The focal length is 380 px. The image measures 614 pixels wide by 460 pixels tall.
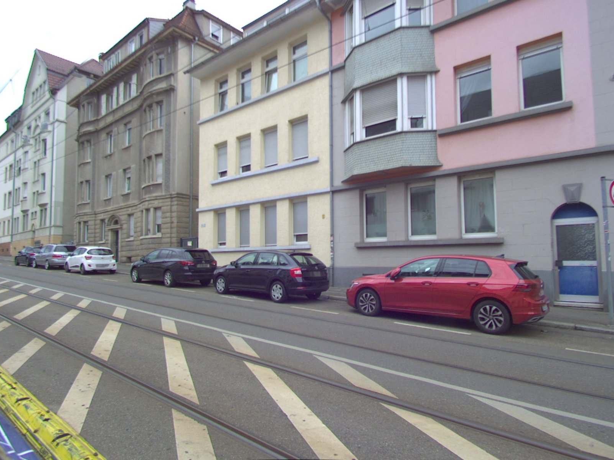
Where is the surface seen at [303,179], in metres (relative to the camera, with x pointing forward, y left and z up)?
(15.29, 0.15, 1.96)

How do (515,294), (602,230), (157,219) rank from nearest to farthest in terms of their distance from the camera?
(515,294) → (602,230) → (157,219)

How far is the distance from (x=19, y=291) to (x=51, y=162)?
29082 millimetres

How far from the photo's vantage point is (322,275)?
10856mm

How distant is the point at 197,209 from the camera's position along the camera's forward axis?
64.4 ft

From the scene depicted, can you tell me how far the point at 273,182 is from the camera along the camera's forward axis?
1638 cm

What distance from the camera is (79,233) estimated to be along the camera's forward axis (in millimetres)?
30581

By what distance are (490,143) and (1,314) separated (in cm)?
1271

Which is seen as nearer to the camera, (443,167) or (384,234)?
(443,167)

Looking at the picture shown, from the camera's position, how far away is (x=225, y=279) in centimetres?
1227

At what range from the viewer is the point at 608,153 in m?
9.26

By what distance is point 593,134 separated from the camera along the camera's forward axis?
31.0ft

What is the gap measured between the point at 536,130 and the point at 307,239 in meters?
8.17

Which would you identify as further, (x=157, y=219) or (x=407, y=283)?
(x=157, y=219)

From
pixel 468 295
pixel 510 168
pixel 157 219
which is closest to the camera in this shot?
pixel 468 295

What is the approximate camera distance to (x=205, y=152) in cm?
1958

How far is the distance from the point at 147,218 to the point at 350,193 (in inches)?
595

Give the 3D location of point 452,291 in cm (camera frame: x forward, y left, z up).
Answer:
(764, -287, -119)

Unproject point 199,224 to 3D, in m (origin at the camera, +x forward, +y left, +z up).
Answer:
(23.28, 6.56, 0.34)

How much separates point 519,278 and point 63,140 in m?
40.4

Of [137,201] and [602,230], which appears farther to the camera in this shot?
[137,201]

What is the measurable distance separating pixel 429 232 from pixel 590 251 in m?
4.09

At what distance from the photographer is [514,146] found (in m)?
10.5
